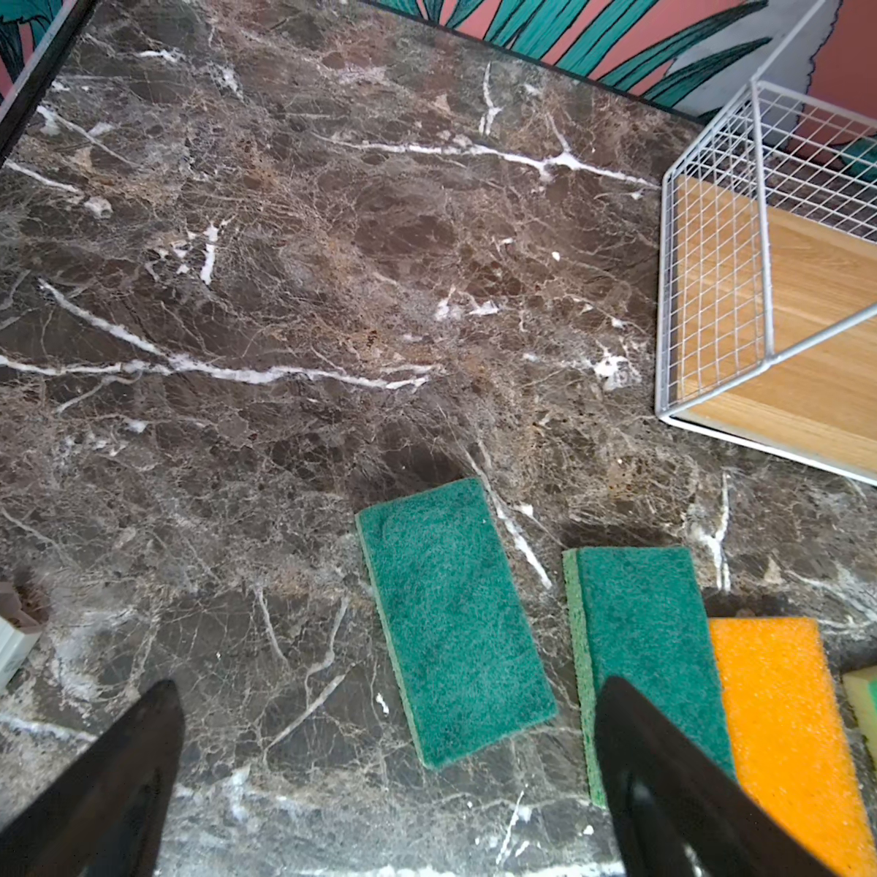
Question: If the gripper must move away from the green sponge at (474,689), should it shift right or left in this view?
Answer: Left

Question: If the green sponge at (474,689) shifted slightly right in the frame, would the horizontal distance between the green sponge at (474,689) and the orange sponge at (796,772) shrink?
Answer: Yes

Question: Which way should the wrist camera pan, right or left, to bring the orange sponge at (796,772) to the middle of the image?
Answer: Right

